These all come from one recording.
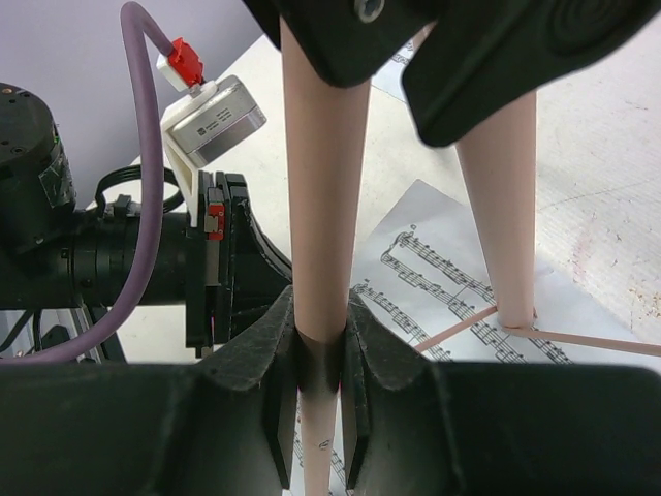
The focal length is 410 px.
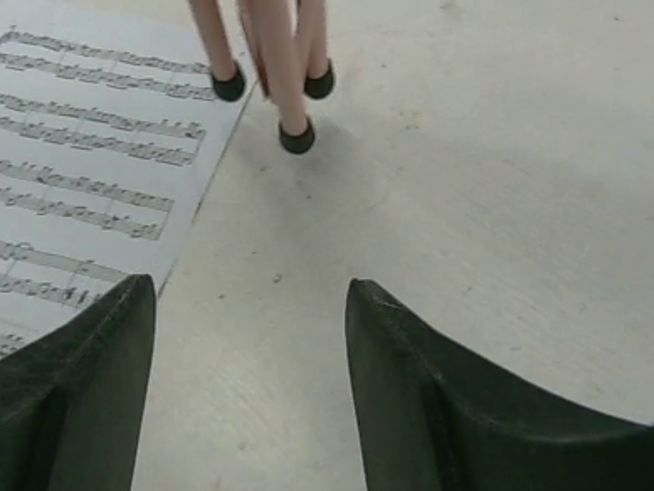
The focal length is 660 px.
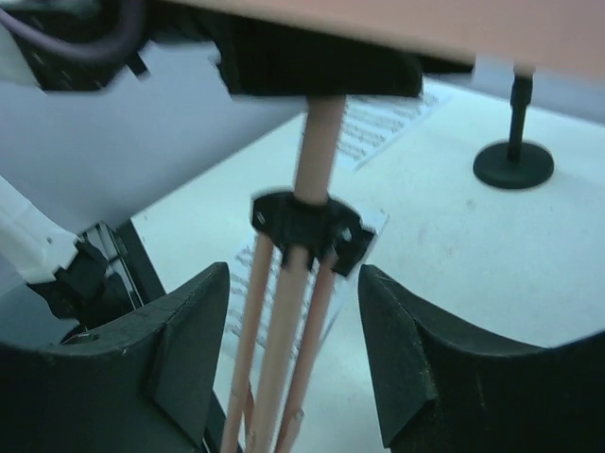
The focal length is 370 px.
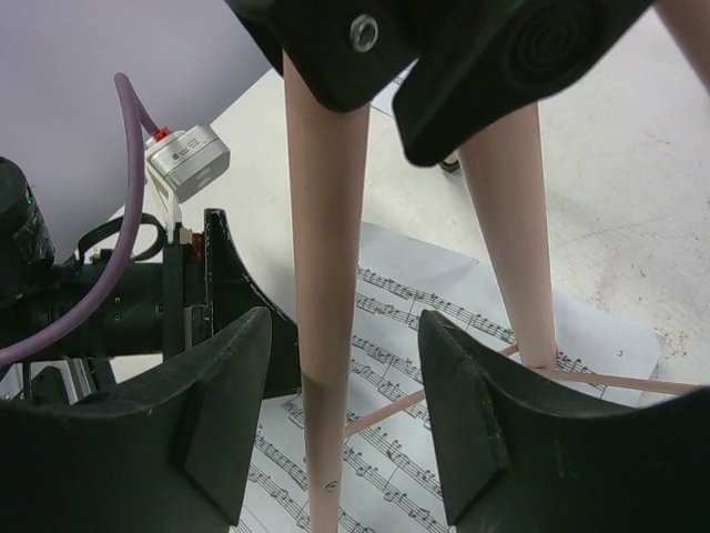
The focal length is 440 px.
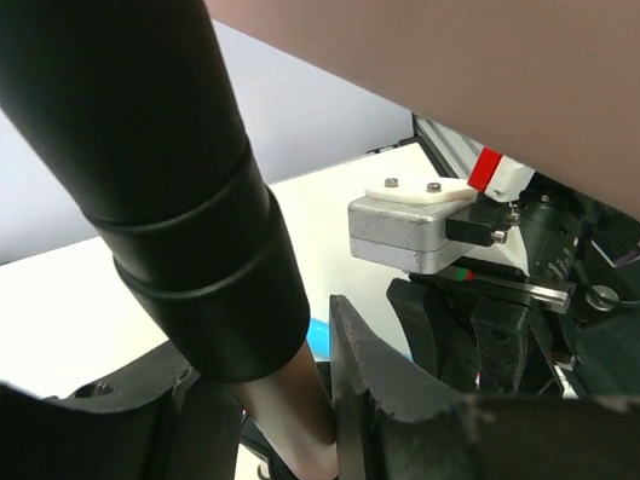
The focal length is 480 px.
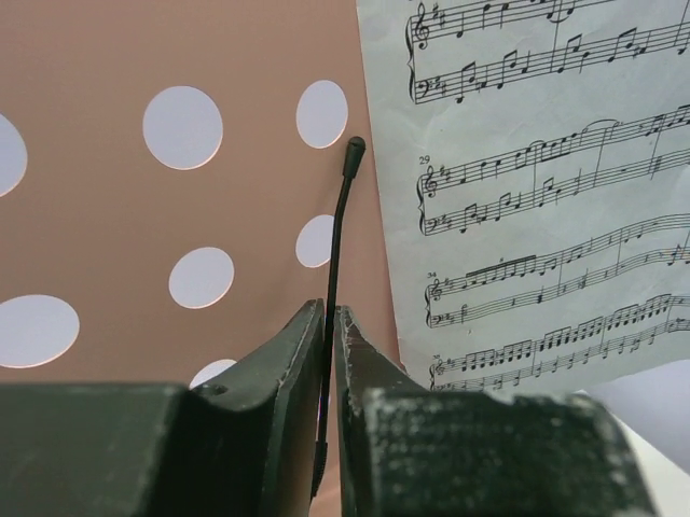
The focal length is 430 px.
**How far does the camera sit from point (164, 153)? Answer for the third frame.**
79.3cm

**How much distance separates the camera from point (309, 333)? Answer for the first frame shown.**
10.7cm

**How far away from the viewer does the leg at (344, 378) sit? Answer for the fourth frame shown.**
11.3cm

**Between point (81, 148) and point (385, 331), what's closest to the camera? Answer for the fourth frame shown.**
point (385, 331)

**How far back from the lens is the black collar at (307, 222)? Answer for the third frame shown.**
18.2cm

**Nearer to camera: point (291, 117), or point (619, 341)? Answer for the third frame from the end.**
point (291, 117)

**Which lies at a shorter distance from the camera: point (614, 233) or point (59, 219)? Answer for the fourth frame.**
point (614, 233)

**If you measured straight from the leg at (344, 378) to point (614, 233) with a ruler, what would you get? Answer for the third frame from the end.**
25.7cm

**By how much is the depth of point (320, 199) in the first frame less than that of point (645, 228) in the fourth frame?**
21.1cm

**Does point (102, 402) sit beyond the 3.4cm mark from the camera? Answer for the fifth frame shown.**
yes

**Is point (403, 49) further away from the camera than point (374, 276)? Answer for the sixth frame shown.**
no

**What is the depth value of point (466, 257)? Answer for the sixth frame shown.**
19.4cm

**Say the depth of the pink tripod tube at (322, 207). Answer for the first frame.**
7.6cm

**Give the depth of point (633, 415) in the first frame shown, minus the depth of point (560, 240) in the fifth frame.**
-21.4cm

